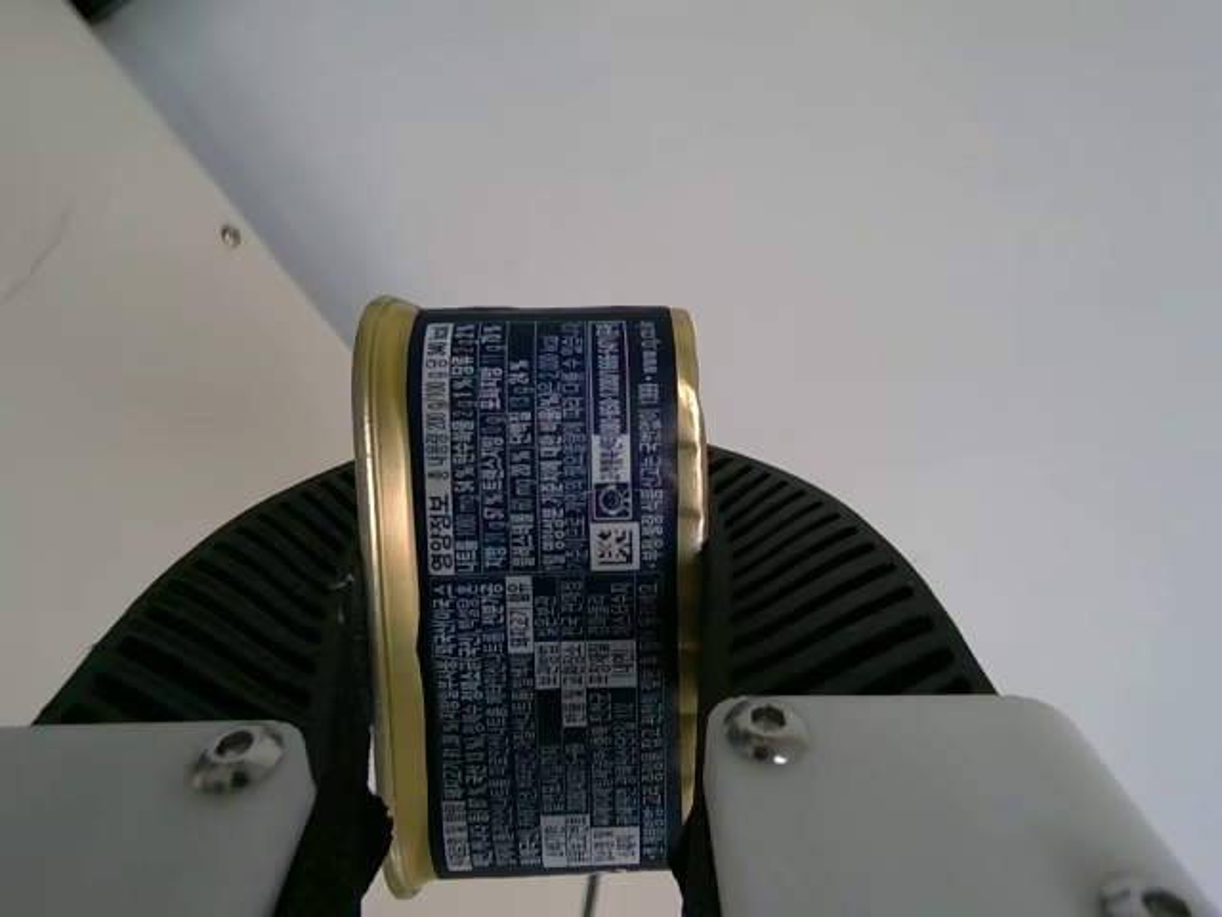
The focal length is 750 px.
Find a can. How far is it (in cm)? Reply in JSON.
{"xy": [531, 459], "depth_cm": 10.2}
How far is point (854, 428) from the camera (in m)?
0.576
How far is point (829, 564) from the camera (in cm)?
10.0
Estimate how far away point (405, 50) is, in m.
0.428
